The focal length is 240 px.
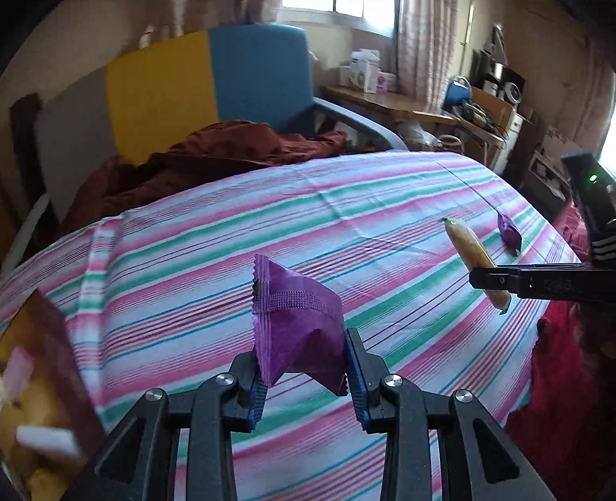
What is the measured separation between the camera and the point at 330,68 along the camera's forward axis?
40.20 inches

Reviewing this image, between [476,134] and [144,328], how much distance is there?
185.7 centimetres

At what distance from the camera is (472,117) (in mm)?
1145

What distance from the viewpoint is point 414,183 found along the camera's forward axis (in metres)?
0.392

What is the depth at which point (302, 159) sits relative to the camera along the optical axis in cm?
43.2

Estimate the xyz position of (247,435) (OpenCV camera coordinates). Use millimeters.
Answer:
(-44, 132, 133)

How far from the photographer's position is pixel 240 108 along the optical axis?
2.379 ft

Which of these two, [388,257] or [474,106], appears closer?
[388,257]

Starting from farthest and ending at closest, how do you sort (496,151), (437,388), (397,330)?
1. (496,151)
2. (397,330)
3. (437,388)

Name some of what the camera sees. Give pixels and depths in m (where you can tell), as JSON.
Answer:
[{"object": "purple snack packet", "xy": [297, 321], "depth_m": 0.090}, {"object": "striped bedsheet", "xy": [269, 230], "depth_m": 0.286}, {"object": "cluttered desk", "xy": [426, 105], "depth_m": 1.008}, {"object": "dark red blanket", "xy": [214, 152], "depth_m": 0.430}, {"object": "brown box", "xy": [34, 388]}]

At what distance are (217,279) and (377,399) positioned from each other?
20.1 centimetres

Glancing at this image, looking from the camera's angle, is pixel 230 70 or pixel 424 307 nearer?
pixel 424 307

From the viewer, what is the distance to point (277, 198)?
332mm

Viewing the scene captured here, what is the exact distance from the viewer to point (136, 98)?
20.92 inches

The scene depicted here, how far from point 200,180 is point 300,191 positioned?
0.207 metres

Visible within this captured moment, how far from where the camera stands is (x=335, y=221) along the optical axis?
0.303m

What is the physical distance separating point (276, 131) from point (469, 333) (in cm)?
87.8

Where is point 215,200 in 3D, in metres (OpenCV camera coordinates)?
(-0.133, -0.074, 0.327)
